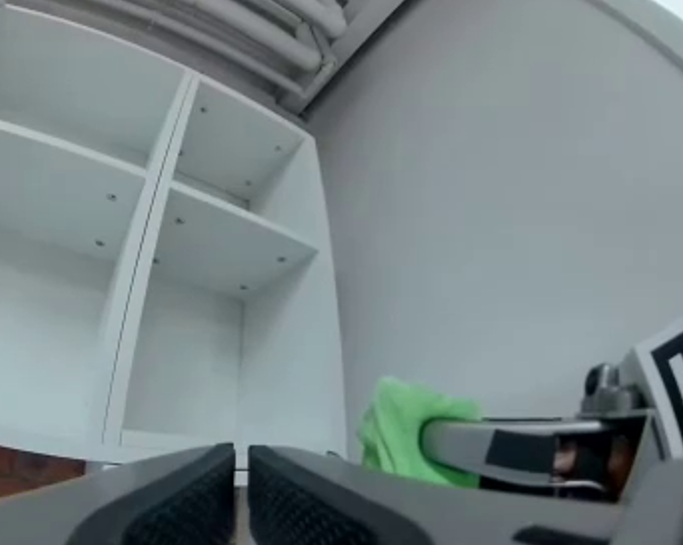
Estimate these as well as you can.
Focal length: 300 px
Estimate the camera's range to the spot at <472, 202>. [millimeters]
794 millimetres
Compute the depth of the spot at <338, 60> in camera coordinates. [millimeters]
1278 millimetres
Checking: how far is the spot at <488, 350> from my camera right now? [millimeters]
656 millimetres
